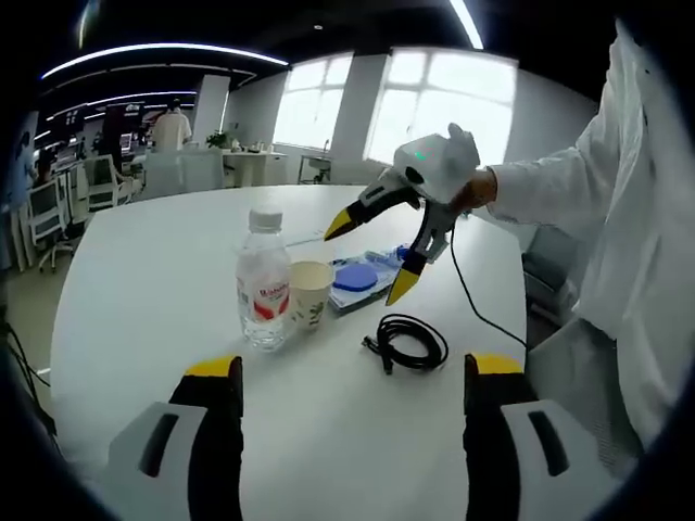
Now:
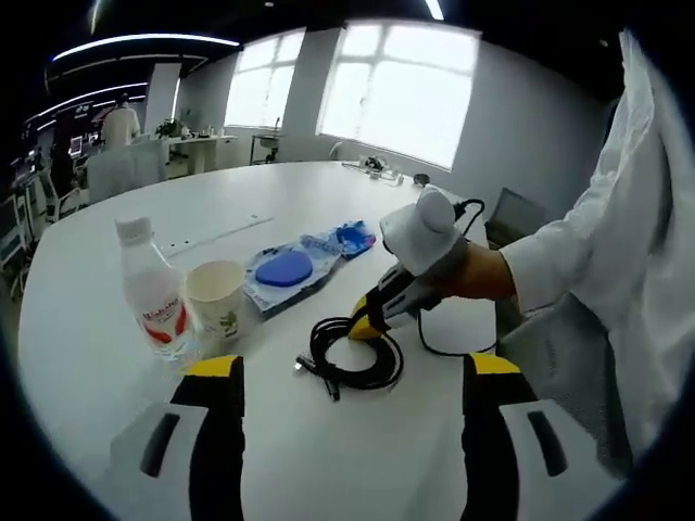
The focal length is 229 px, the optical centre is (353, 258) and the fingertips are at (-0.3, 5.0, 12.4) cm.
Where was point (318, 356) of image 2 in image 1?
[382, 340]
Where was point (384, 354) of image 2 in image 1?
[432, 344]
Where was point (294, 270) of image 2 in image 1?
[363, 279]
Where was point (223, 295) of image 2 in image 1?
[318, 287]
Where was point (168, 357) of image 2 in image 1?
[260, 334]
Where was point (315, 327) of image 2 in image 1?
[382, 319]
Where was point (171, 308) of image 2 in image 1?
[283, 289]
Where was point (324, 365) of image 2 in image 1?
[385, 347]
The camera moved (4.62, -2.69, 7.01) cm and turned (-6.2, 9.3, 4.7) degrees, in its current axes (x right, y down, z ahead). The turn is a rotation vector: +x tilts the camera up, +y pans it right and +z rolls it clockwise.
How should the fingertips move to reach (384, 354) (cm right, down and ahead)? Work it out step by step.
In image 1: (432, 344)
Lens distortion: too large to triangulate
Depth by eye ~ 26.7 cm
Right of the camera ~ 3.9 cm
Down from the camera ~ 12.0 cm
From the fingertips = (right, down, depth) - fingertips = (3.9, 12.0, 26.7) - (-0.3, 5.0, 12.4) = (4.2, 7.0, 14.3) cm
Would closing now pinch that exact spot? no
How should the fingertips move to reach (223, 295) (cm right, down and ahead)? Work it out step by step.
In image 1: (318, 287)
Lens distortion: too large to triangulate
Depth by eye ~ 23.0 cm
Right of the camera ~ -15.0 cm
Down from the camera ~ 4.3 cm
From the fingertips = (right, down, depth) - fingertips = (-15.0, 4.3, 23.0) - (-0.3, 5.0, 12.4) = (-14.7, -0.7, 10.6) cm
Would closing now pinch that exact spot? no
